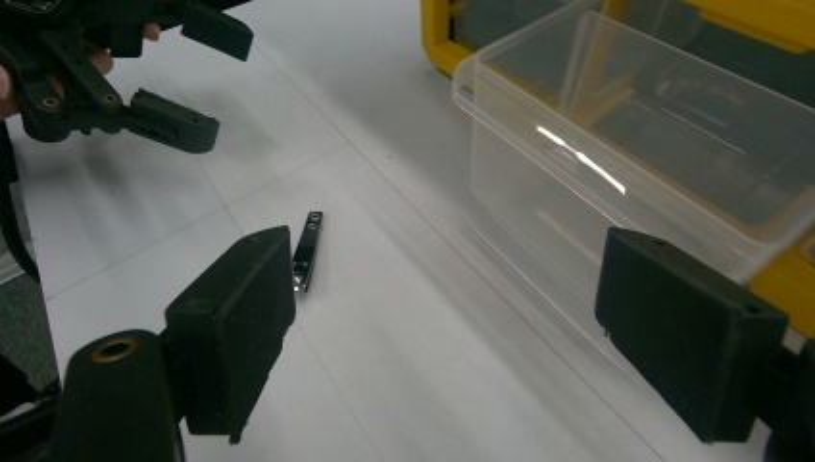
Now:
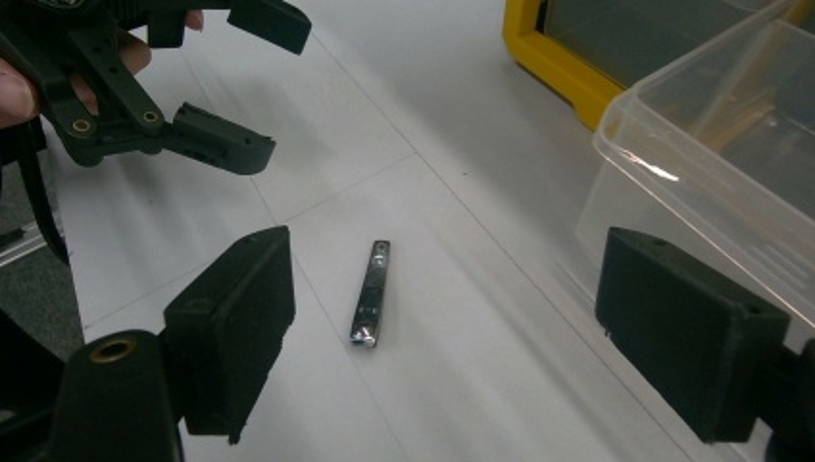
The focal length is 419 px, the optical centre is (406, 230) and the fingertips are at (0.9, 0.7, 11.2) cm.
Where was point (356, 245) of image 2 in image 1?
[295, 217]
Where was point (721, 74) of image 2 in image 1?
[566, 57]
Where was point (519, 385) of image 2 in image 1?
[432, 320]
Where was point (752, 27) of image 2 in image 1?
[569, 15]
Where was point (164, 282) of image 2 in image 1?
[124, 256]
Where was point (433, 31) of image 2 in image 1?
[366, 46]
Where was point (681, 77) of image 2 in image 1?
[523, 53]
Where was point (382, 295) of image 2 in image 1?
[314, 252]
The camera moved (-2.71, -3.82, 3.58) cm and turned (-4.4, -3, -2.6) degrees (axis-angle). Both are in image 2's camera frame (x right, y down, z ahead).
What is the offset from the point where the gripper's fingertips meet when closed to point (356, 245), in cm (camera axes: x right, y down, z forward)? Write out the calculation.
Same point in image 1: (295, 217)
Lens distortion: small
With the camera's turn undone = (295, 217) rotated by (4.4, 3, 2.6) degrees = (319, 181)
Shift in y = 181 - 245 = -64 px
Pixels from centre = 181 - 230 = -49 px
Depth = (focal length · move down - pixels from centre · move ahead) / shift = (419 · (-3.82) - (-49) · 3.58) / (-64) = (-1600.58 - (-175.42)) / (-64) = -1425.16 / (-64) = 22.3 cm
Right of the camera = (x - centre x) · depth / focal length = (356 - 406) · 22.3 / 419 = -2.7 cm
Down from the camera = (y - centre y) · depth / focal length = (245 - 230) · 22.3 / 419 = 0.8 cm
From the fingertips = (right, down, depth) - fingertips = (-2.7, 0.8, 22.3) - (0.9, 0.7, 11.2) = (-3.6, 0.1, 11.1) cm
Would the fingertips close on that exact spot? no
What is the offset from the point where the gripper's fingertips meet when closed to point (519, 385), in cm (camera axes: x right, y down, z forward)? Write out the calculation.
Same point in image 1: (432, 320)
Lens distortion: small
With the camera's turn undone = (432, 320) rotated by (4.4, 3, 2.6) degrees = (450, 289)
Shift in y = 289 - 385 = -96 px
Pixels from centre = 289 - 230 = 59 px
Depth = (focal length · move down - pixels from centre · move ahead) / shift = (419 · (-3.82) - 59 · 3.58) / (-96) = (-1600.58 - 211.22) / (-96) = -1811.8 / (-96) = 18.9 cm
Right of the camera = (x - centre x) · depth / focal length = (519 - 406) · 18.9 / 419 = 5.1 cm
Down from the camera = (y - centre y) · depth / focal length = (385 - 230) · 18.9 / 419 = 7.0 cm
From the fingertips = (right, down, depth) - fingertips = (5.1, 7.0, 18.9) - (0.9, 0.7, 11.2) = (4.2, 6.3, 7.7) cm
Would the fingertips close on that exact spot? no
